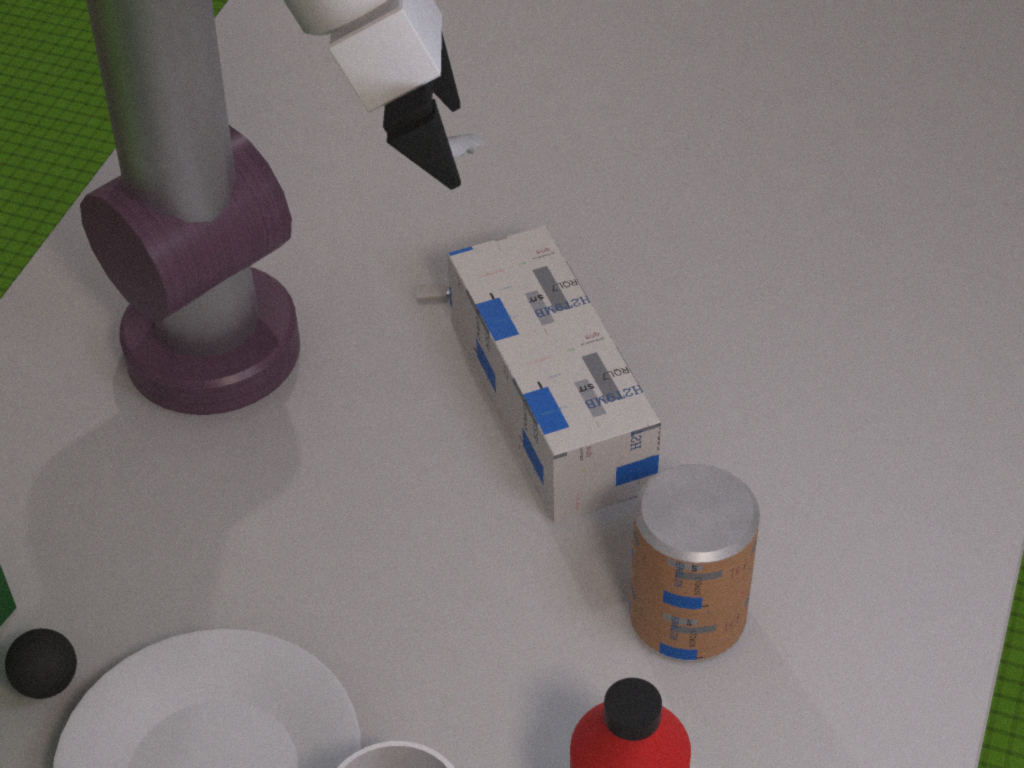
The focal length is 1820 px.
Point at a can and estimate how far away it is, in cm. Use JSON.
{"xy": [692, 561], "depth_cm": 105.5}
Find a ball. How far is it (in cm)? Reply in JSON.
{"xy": [40, 663], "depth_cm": 109.7}
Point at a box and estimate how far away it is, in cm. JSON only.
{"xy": [553, 373], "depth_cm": 120.4}
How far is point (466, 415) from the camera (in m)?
1.275
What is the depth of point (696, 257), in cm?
137.7
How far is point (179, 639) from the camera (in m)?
1.124
